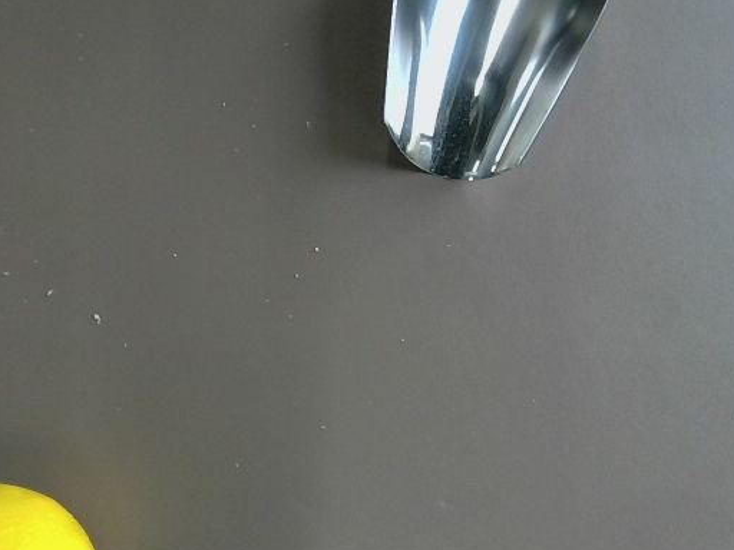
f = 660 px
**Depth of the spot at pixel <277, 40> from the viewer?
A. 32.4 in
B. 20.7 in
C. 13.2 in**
C

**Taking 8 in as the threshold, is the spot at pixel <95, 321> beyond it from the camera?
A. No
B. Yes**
B

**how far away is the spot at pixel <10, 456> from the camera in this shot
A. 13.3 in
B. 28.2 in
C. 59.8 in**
A

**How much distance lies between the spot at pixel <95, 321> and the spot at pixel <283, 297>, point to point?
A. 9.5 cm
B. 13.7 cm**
A

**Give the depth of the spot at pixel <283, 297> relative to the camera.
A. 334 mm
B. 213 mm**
A

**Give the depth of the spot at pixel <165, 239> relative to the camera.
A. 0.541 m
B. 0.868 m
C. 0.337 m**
C

